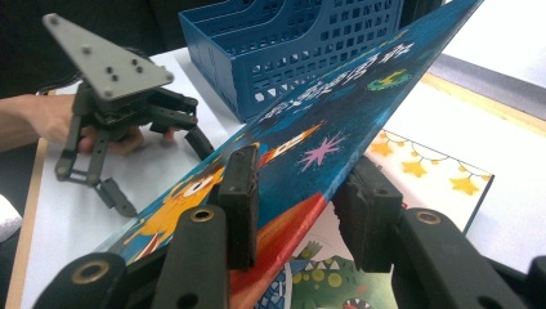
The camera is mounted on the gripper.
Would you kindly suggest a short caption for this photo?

A dark gripper holds a colourful illustrated book near a blue plastic basket.

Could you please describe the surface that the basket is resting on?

The basket is resting on a white tabletop with a pale wood-look edge.

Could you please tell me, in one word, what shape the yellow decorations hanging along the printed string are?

Stars

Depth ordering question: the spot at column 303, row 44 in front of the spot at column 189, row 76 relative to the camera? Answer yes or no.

Yes.

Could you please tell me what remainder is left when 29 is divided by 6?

The remainder is 5, because 6 times 4 is 24 and 29 minus 24 is 5.

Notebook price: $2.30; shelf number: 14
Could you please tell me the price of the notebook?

The notebook costs $2.30.

